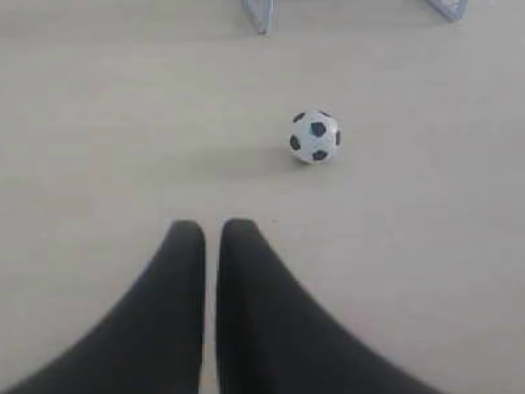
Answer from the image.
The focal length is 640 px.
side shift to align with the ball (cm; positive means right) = 6.3
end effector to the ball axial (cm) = 28.1
